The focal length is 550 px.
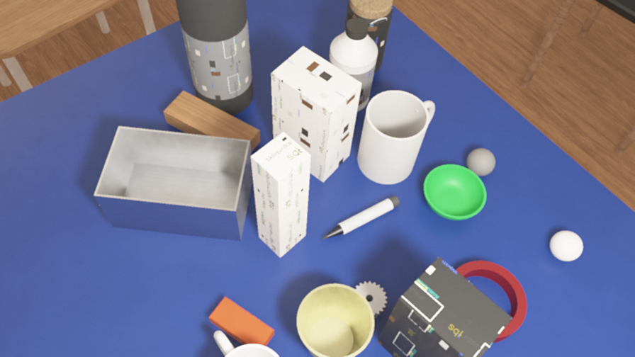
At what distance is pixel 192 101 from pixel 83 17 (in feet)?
2.58

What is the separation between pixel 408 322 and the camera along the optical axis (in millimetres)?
563

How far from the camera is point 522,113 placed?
1.89m

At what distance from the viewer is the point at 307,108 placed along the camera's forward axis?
0.68 metres

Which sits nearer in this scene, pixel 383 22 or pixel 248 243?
pixel 248 243

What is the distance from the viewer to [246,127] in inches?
31.48

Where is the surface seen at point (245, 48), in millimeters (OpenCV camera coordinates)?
(-98, -178, 758)

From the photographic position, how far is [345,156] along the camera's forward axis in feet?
2.63

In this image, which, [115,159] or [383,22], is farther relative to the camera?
[383,22]

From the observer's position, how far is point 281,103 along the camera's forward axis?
28.17 inches

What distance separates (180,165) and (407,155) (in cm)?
31.7

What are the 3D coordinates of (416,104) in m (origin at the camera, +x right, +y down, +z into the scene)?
(0.133, -0.099, 0.744)

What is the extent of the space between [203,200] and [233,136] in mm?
101

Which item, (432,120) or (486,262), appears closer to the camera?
(486,262)

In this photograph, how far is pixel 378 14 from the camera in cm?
78.7

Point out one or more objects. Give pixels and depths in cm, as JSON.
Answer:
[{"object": "block", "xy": [208, 120], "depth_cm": 80.3}, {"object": "cup", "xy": [335, 321], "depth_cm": 68.2}, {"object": "bowl", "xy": [454, 192], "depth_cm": 78.7}, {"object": "mug", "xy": [395, 122], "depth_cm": 79.7}]

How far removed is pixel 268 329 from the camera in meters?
0.66

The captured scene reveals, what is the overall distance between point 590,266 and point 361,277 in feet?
1.01
